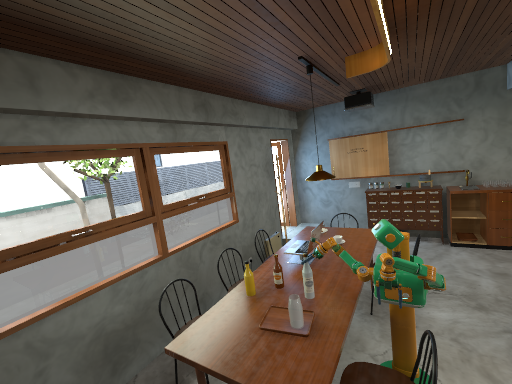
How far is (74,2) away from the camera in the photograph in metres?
1.140

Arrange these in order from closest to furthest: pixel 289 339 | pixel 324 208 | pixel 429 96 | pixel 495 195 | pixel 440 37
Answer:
pixel 289 339 → pixel 440 37 → pixel 495 195 → pixel 429 96 → pixel 324 208

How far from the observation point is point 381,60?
210.4cm

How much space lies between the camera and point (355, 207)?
4795mm

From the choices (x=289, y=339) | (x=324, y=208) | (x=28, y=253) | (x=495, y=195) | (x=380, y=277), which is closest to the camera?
(x=380, y=277)

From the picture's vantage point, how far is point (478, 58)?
2934mm

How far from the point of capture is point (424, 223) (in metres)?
3.974

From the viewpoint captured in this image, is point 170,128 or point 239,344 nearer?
point 239,344

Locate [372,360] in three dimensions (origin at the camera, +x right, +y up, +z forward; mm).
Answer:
(940, -1360, 2001)

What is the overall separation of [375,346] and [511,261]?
8.225 feet

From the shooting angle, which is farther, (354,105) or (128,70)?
(354,105)

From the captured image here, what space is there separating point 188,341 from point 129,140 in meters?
1.695

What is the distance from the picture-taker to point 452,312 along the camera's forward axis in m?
2.414

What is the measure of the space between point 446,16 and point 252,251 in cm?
327.9

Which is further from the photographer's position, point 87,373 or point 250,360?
point 87,373

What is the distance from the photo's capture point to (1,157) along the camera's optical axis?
1.526 m

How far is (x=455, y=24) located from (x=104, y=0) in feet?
7.895

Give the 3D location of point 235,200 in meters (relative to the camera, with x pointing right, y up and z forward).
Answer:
(-0.285, -0.118, 3.445)

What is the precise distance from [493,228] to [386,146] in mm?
1865

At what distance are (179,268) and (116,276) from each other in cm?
66.0

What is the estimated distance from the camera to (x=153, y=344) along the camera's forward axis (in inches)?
91.50

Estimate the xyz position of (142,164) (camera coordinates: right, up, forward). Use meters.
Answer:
(-1.063, 0.258, 2.322)

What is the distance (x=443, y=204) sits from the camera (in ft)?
13.315
